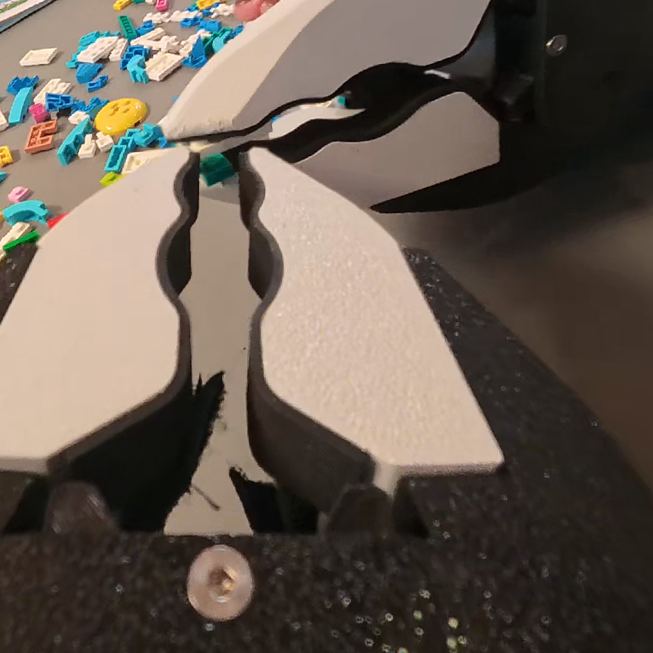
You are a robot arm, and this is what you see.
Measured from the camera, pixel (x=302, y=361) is 3.1 in away.
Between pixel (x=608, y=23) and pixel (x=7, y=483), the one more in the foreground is pixel (x=7, y=483).
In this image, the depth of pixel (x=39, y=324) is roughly 3.0 in.
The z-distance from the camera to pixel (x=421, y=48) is 5.4 in.
